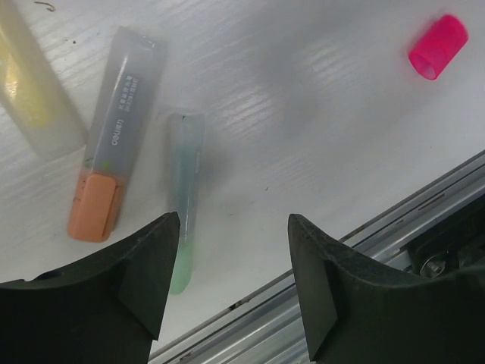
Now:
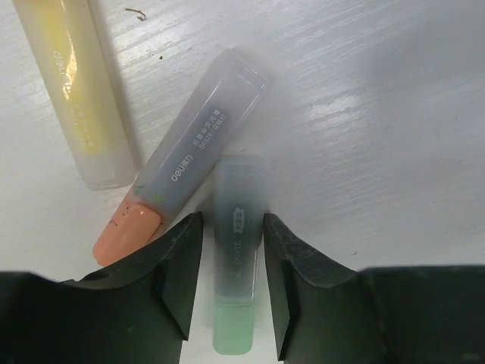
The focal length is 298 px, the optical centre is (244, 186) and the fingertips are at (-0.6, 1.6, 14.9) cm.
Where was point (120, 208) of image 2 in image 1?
[78, 184]
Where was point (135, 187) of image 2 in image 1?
[85, 161]
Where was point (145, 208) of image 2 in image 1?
[98, 175]
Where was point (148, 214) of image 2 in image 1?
[104, 181]
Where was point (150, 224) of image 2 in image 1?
[107, 189]
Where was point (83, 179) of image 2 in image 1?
[35, 150]
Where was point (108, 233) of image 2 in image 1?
[75, 210]
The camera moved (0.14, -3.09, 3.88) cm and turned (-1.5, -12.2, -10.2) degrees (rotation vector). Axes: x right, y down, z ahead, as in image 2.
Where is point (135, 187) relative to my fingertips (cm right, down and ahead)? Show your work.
In image 1: (85, 161)
Lens distortion: small
With the camera's turn undone = (85, 161) rotated by (1.5, 12.2, 10.2) degrees = (165, 135)
Shift in y = 135 − 187 = -52 px
Pixels from centre = 135 − 186 = -51 px
Depth = (focal length × move down − pixels from centre × move ahead) / shift = (298 × (-3.09) − (-51) × 3.88) / (-52) = (-920.82 − (-197.88)) / (-52) = -722.94 / (-52) = 13.9 cm
Right of the camera = (x − centre x) × depth / focal length = (135 − 244) × 13.9 / 298 = -5.1 cm
Down from the camera = (y − centre y) × depth / focal length = (187 − 186) × 13.9 / 298 = 0.0 cm
Offset = (right, down, depth) − fingertips = (-5.1, 0.0, 13.9) − (-0.6, 1.6, 14.9) = (-4.5, -1.6, -1.0) cm
Between the fingers? no
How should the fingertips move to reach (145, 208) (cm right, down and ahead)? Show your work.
In image 1: (98, 175)
Lens distortion: small
With the camera's turn undone = (98, 175) rotated by (1.5, 12.2, 10.2) degrees = (174, 150)
Shift in y = 150 − 208 = -58 px
Pixels from centre = 150 − 186 = -36 px
Depth = (focal length × move down − pixels from centre × move ahead) / shift = (298 × (-3.09) − (-36) × 3.88) / (-58) = (-920.82 − (-139.68)) / (-58) = -781.14 / (-58) = 13.5 cm
Right of the camera = (x − centre x) × depth / focal length = (145 − 244) × 13.5 / 298 = -4.5 cm
Down from the camera = (y − centre y) × depth / focal length = (208 − 186) × 13.5 / 298 = 1.0 cm
Offset = (right, down, depth) − fingertips = (-4.5, 1.0, 13.5) − (-0.6, 1.6, 14.9) = (-3.9, -0.6, -1.4) cm
Between the fingers? maybe
